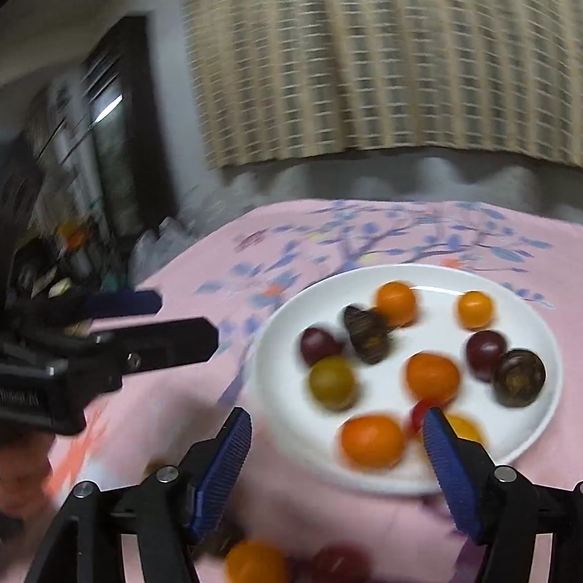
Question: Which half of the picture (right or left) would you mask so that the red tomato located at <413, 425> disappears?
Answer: right

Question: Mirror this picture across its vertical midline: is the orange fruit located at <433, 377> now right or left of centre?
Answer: left

